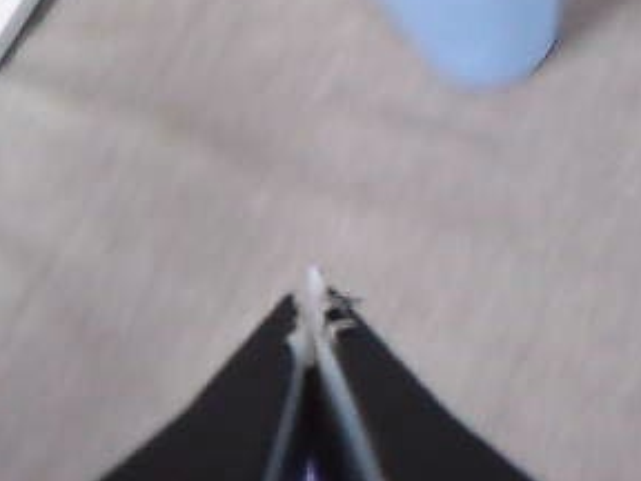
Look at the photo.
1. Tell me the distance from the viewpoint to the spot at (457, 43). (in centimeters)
About 36.1 cm
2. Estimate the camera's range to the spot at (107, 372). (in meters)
About 0.409 m
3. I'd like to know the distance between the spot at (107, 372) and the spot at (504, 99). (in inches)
About 7.6 in
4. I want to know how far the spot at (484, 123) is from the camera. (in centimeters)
About 39.8 cm
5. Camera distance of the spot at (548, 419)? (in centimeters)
About 35.4 cm
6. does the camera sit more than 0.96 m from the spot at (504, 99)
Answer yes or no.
No
